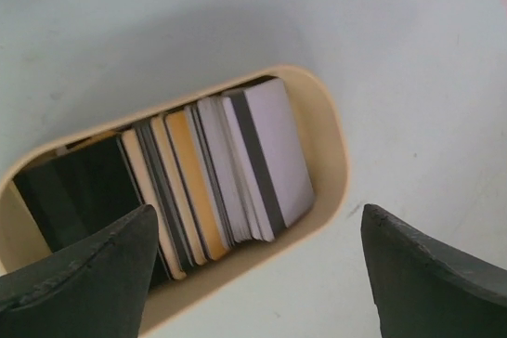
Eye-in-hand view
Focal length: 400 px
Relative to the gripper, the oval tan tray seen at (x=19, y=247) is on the left.
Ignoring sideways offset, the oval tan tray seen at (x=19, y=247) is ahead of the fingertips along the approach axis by 0.6 centimeters.
